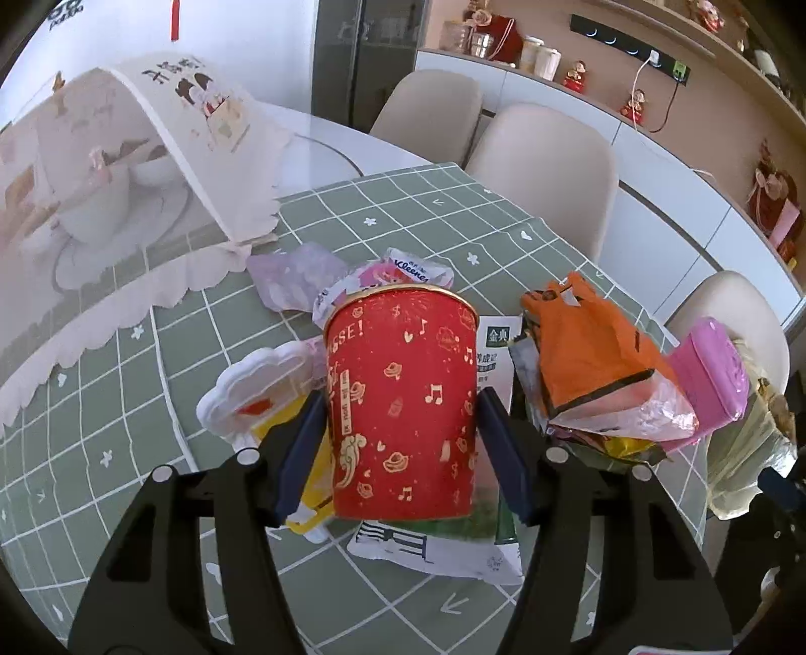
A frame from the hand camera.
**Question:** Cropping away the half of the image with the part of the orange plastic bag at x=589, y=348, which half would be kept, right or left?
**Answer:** Left.

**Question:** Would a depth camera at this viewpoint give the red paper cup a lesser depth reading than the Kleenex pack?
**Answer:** Yes.

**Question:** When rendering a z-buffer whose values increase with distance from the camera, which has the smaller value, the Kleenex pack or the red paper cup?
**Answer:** The red paper cup.

